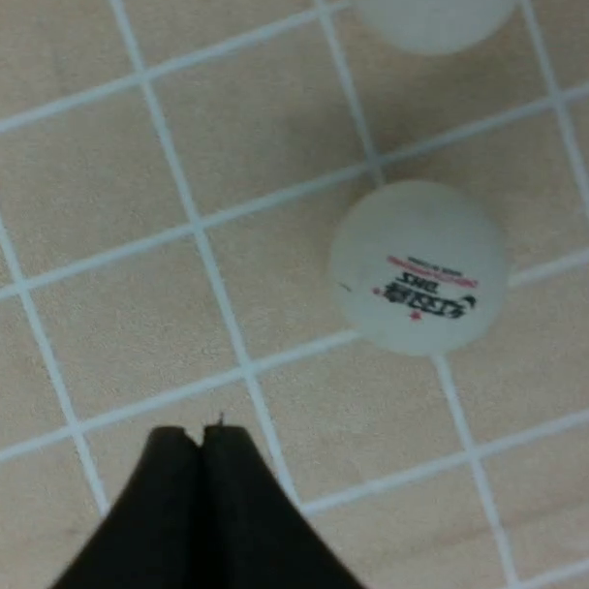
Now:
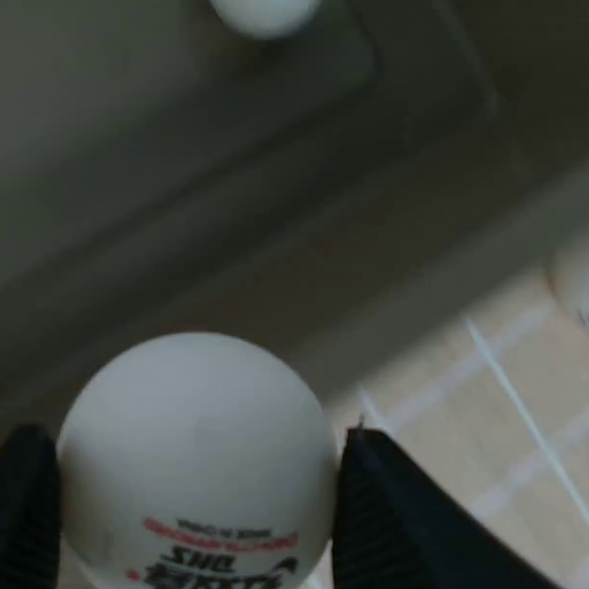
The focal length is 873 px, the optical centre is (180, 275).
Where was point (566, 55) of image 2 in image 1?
out of view
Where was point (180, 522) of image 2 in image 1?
moved
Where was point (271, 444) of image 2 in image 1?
moved
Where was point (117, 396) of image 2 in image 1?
moved
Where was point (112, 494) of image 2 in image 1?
moved
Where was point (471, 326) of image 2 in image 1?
out of view
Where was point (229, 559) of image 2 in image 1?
moved
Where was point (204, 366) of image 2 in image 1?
moved
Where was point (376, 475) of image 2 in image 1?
on the gripper
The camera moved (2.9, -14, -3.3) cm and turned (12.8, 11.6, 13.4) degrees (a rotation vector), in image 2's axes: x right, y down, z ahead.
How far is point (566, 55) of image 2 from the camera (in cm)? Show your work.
Match in image 1: out of view, so can't triangulate
Depth ≈ 29.2 cm
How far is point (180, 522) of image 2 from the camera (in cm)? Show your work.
Match in image 1: it moved, so can't triangulate
Depth ≈ 10.2 cm
